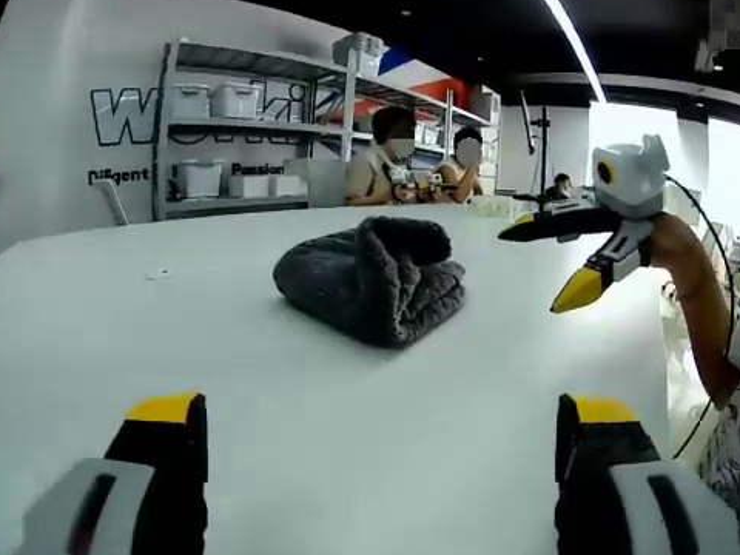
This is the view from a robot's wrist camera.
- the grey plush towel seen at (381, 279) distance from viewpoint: 28.1 centimeters
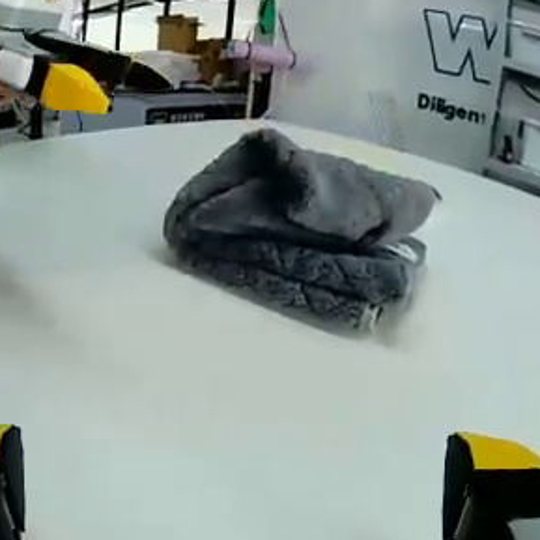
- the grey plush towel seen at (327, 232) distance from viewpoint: 26.1 centimeters
